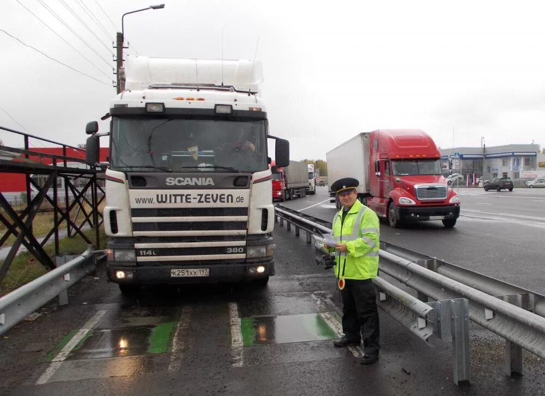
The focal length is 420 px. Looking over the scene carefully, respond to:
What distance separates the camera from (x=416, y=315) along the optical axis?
12.4 ft

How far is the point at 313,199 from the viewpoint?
3856 cm

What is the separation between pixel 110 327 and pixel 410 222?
1312 cm

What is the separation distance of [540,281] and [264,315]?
4609mm

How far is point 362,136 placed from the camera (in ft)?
57.1

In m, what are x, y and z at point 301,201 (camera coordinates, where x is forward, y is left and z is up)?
(34.84, -2.38, -0.32)

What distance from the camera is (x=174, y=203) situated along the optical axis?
210 inches

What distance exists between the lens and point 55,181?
779 centimetres

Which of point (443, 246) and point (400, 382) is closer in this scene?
point (400, 382)

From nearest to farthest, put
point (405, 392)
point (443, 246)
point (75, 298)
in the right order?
point (405, 392), point (75, 298), point (443, 246)

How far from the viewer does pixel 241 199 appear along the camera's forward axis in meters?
5.50

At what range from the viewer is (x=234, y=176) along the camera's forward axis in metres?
5.52

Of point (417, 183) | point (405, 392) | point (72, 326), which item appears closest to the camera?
point (405, 392)

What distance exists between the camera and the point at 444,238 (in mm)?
11883

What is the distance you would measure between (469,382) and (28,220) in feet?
22.3

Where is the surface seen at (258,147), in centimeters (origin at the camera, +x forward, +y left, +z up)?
(582, 19, 70)

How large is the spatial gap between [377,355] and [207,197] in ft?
9.07

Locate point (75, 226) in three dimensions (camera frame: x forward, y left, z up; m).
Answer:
(10.64, 5.01, -0.72)

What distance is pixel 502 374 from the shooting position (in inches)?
140

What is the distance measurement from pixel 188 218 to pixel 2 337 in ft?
8.27

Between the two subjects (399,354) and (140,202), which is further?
(140,202)

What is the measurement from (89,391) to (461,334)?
10.2 ft
